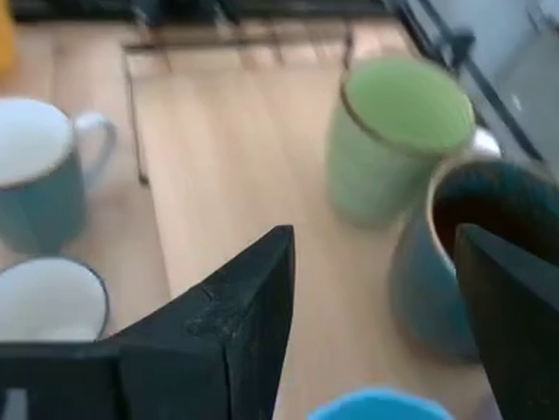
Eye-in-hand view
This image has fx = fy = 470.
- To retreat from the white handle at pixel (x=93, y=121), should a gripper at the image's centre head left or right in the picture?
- right
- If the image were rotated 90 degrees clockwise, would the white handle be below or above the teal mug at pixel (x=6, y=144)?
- below
